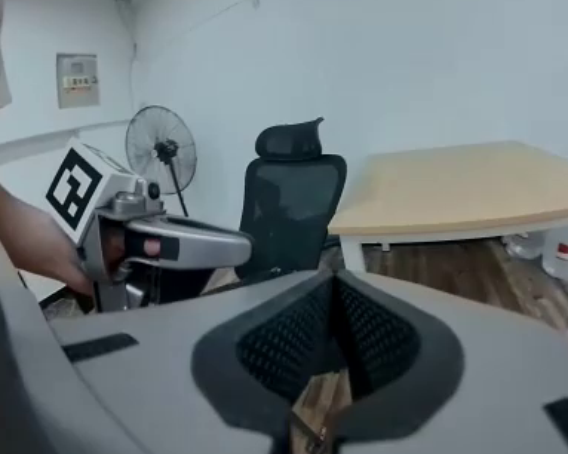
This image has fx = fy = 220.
Ranking point column 418, row 85 and point column 344, row 165 by depth, the farther comes out as point column 418, row 85.
Of point column 230, row 175 and point column 464, row 100, the one sitting further away is point column 230, row 175.
Point column 319, row 196 is at a depth of 29.2 inches.
Measured from the camera, point column 448, row 135 is 42.6 inches away.
